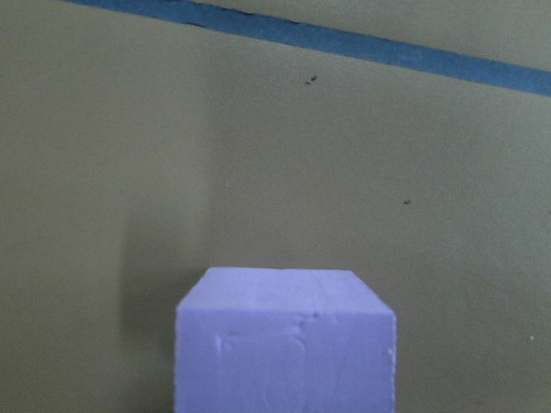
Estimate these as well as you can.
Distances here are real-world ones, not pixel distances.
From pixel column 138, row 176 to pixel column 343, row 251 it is 4 inches.
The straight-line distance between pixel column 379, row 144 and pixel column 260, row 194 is 2 inches.
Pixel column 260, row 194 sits 7 inches from the camera.
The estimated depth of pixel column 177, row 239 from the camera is 7 inches.
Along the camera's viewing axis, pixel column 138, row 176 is 7 inches out.
